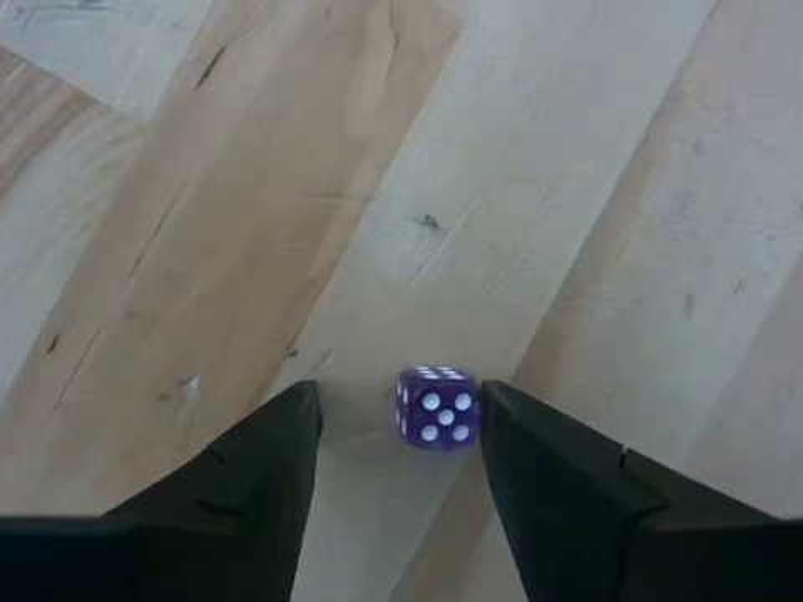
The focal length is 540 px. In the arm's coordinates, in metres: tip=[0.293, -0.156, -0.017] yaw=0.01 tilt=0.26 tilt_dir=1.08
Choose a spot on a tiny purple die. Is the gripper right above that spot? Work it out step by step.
Tiny purple die: at (439, 415)
Where the gripper would land: (402, 400)
Error right in the picture ≈ 0.004 m
Error up in the picture ≈ 0.001 m
Picture right, in the arm's axes = (cos(yaw), sin(yaw)) = (cos(0.01), sin(0.01)) = (1.000, 0.010)
Picture up, in the arm's axes = (-sin(yaw), cos(yaw)) = (-0.010, 1.000)
Move = error right × picture right + error up × picture up = 0.004 × (1.000, 0.010) + 0.001 × (-0.010, 1.000) = (0.004, 0.001) m
Target = tip + move = (0.293, -0.156) + (0.004, 0.001) = (0.297, -0.155) m
Length of the move = √(0.004² + 0.001²) = 0.004 m
Lined up (within 0.02 m)? 0.004 < 0.02, so yes
